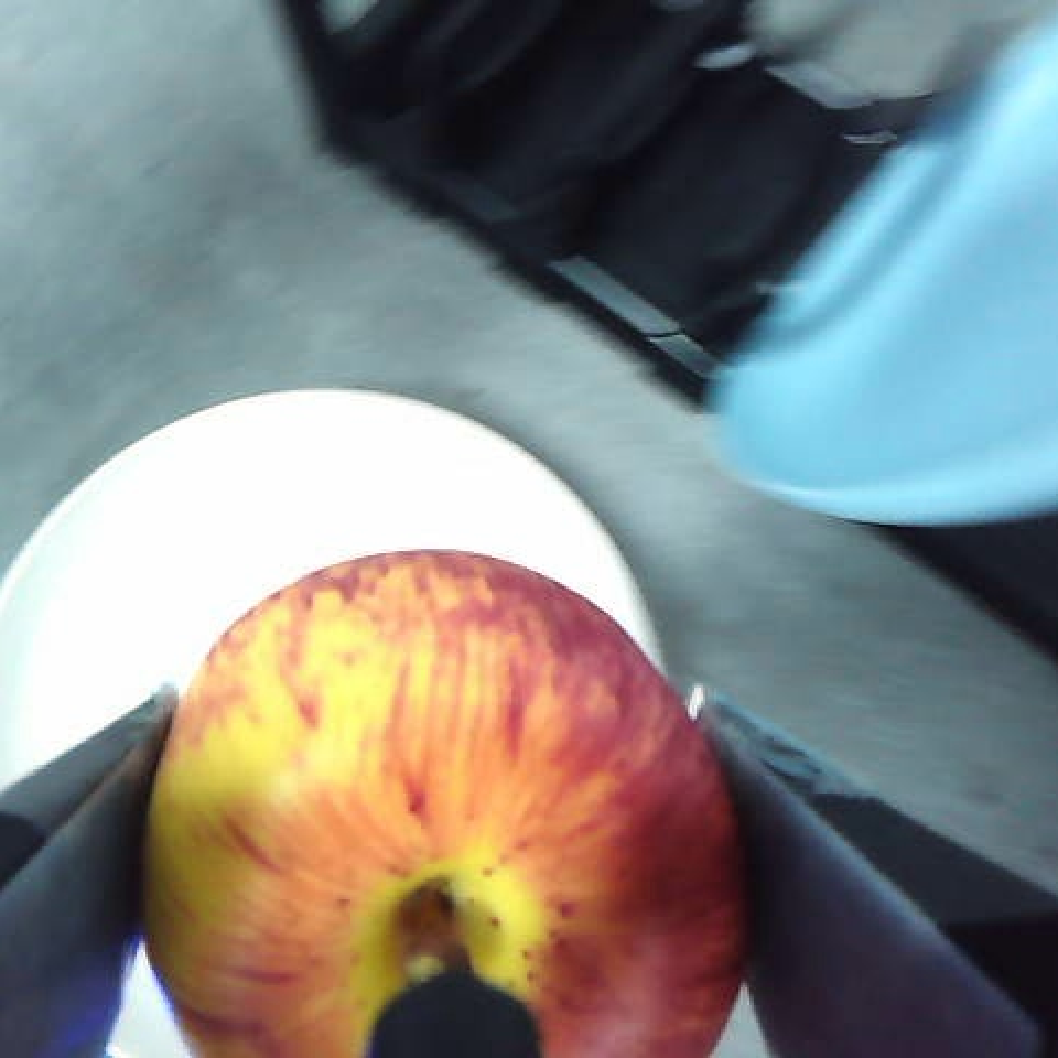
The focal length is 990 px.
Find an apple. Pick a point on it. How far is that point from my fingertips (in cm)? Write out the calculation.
Where the fingertips would meet: pixel (437, 717), depth: about 13.4 cm
Apple: pixel (428, 770), depth: about 9.6 cm
Forward = object depth - fingertip depth = 9.6 - 13.4 = -3.8 cm
Right of the fingertips: about -0.1 cm
Down from the fingertips: about -0.2 cm
Straight-line distance = sqrt(forward^2 + right^2 + down^2) = sqrt((-3.8)^2 + (-0.1)^2 + (-0.2)^2) = 3.8 cm
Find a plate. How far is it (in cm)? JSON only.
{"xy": [252, 494], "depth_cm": 31.9}
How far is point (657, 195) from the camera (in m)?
0.33
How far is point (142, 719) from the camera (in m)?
0.12
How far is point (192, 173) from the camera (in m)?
0.36
